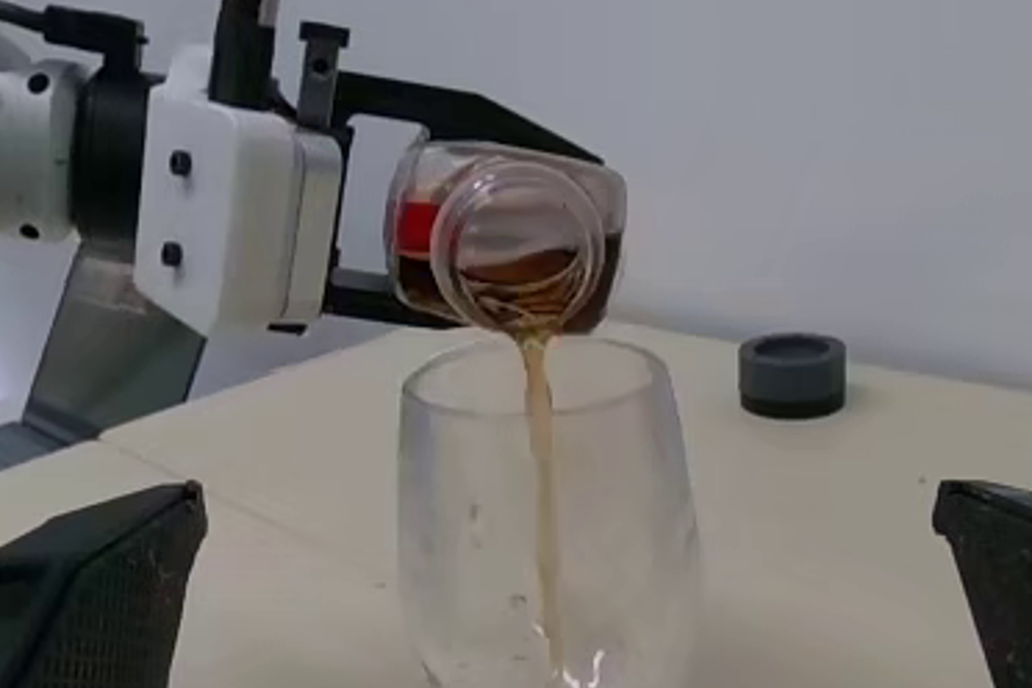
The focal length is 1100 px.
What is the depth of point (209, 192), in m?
0.24
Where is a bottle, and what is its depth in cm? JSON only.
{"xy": [503, 234], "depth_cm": 23.4}
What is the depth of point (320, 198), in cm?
24.7
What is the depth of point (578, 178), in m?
0.24
